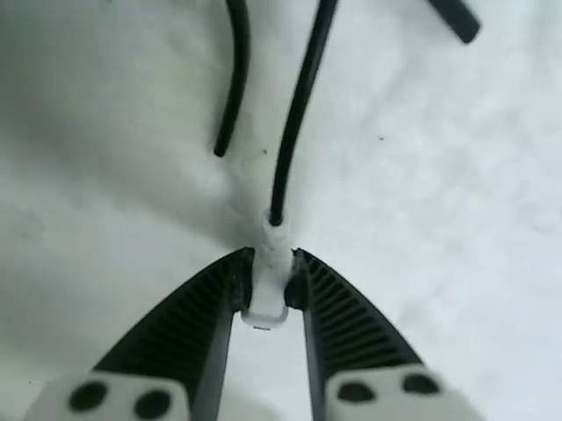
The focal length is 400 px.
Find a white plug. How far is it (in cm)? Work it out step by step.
Position in the image: (272, 267)
Edges: (252, 267), (290, 275)
Size in the image = sqrt((290 - 252)**2 + (275 - 267)**2) = 39 px
True size ~ 1.2 cm
Depth = focal length * true size / size in the image = 400 * 1.2 / 39 = 12.3 cm
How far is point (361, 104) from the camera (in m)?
0.10
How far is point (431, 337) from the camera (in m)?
0.15
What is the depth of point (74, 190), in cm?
11.8
